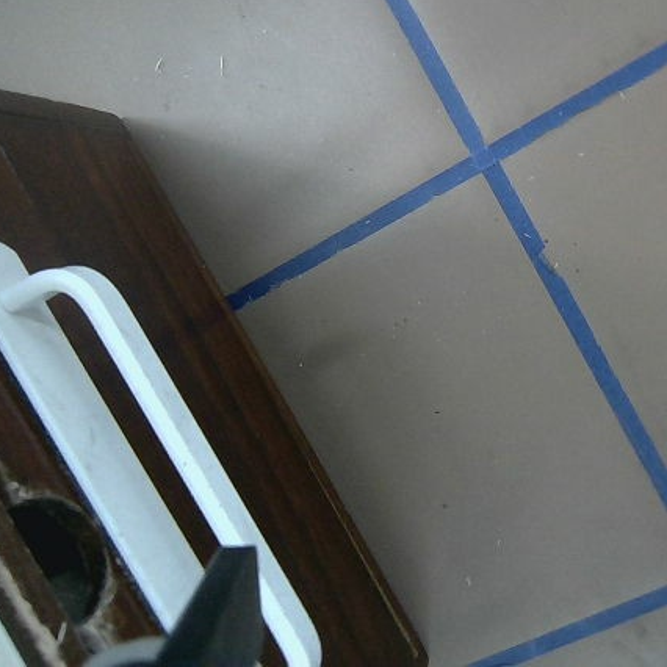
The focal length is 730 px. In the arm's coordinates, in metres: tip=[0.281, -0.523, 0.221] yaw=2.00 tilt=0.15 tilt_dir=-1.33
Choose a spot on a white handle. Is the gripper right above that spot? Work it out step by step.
White handle: at (8, 298)
Spot straight below the gripper: (509, 372)
Error right in the image ≈ -0.153 m
Error up in the image ≈ 0.053 m
Image right, in the arm's axes = (cos(yaw), sin(yaw)) = (cos(2.00), sin(2.00)) = (-0.416, 0.909)
Image up, in the arm's axes = (-sin(yaw), cos(yaw)) = (-0.909, -0.416)
Move = error right × image right + error up × image up = -0.153 × (-0.416, 0.909) + 0.053 × (-0.909, -0.416) = (0.015, -0.161) m
New position = tip + move = (0.281, -0.523) + (0.015, -0.161) = (0.296, -0.684) m
Length of the move = √(0.015² + (-0.161)²) = 0.162 m
Lined up (within 0.02 m)? 0.162 ≥ 0.02, so no
